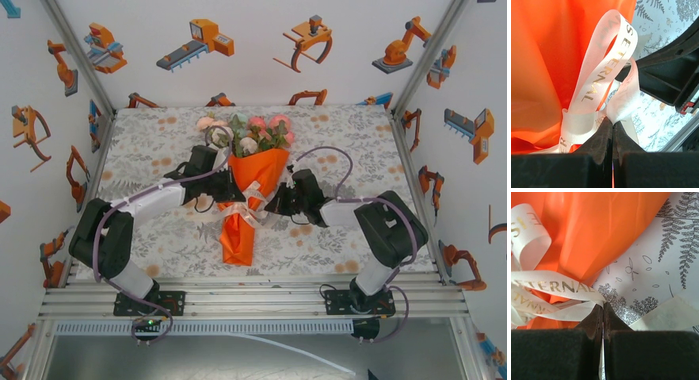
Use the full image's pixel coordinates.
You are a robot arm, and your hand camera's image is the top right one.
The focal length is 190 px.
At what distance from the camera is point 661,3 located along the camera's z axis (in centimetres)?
27.8

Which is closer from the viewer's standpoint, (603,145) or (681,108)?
(603,145)

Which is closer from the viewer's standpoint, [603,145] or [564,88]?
[603,145]

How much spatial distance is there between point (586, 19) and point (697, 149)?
0.474 metres

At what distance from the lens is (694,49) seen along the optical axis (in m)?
0.174

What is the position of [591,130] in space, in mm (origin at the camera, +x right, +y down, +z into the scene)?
(-12, 30, 153)

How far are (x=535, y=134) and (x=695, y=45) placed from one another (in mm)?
170

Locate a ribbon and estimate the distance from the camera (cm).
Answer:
(598,75), 14.8 cm

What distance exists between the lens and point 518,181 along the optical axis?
0.031 metres

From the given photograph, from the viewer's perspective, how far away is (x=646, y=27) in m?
0.270

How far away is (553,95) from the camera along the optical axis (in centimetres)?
17.1

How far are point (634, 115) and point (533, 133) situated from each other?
177 millimetres

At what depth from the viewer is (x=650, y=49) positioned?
0.939 feet

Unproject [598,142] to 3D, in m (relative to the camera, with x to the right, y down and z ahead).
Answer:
(-0.004, 0.025, 0.093)

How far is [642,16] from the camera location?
26.0 centimetres

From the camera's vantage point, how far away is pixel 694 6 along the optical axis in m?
0.334

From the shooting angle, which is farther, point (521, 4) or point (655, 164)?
point (521, 4)

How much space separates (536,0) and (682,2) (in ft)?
0.836

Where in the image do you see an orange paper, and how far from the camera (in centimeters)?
[514, 56], 14.4 centimeters
